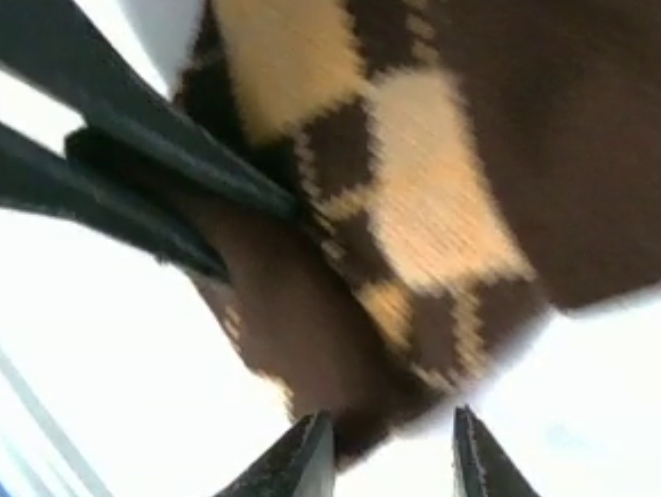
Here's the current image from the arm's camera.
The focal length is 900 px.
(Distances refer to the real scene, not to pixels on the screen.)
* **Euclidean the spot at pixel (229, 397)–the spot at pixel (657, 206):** 0.132 m
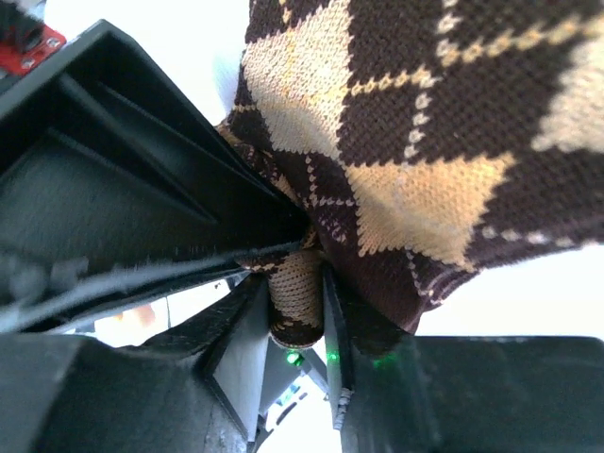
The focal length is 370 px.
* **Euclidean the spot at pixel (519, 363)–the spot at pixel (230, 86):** 0.125 m
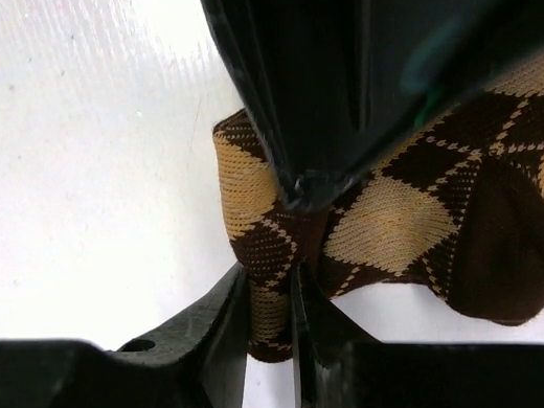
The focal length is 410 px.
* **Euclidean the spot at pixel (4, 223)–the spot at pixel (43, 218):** 0.018 m
